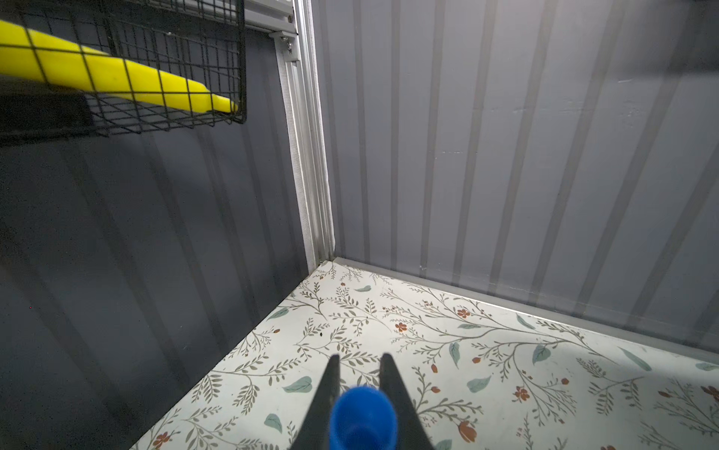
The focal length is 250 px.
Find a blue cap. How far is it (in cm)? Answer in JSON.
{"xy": [363, 419], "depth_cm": 6.7}
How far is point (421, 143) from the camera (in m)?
0.38
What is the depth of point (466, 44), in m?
0.30
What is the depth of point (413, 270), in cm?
47.1
